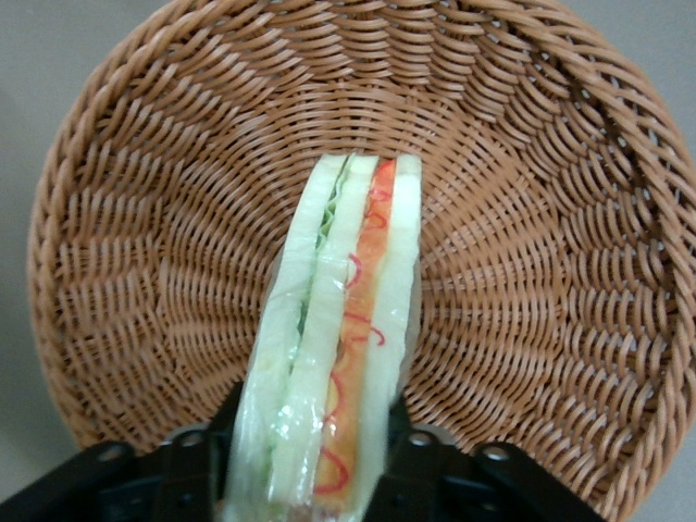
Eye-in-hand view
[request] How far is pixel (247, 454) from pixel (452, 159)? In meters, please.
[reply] 0.153 meters.
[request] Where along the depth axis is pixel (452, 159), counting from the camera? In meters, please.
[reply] 0.201 meters.
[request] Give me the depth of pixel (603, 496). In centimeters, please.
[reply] 17.8 centimeters.
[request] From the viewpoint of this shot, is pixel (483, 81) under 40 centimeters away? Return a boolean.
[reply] True
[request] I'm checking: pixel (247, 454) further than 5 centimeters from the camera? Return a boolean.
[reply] True
